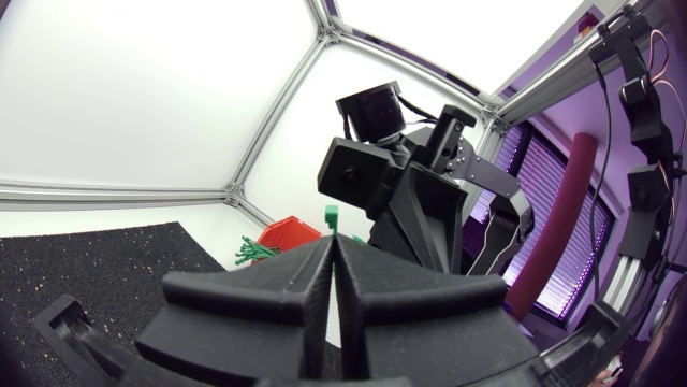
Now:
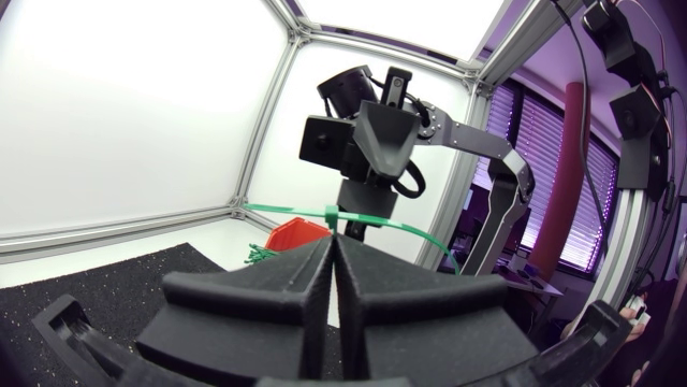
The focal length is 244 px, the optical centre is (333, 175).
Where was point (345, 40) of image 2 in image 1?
[372, 48]
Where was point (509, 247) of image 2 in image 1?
hidden
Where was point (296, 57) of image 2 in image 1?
[321, 55]
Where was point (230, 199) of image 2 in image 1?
[226, 184]
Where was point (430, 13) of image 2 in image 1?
[465, 41]
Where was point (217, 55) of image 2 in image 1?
[244, 37]
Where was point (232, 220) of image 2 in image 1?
[225, 206]
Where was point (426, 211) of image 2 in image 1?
hidden
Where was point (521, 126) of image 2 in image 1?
[523, 165]
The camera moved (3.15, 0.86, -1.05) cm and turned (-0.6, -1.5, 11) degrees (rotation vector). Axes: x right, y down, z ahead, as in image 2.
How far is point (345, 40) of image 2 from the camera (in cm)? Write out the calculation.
Match in image 1: (372, 48)
Lens distortion: too large to triangulate
Estimated depth ≈ 80.8 cm
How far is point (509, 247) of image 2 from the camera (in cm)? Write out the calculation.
Match in image 1: hidden, so can't triangulate
Estimated depth ≈ 144.6 cm
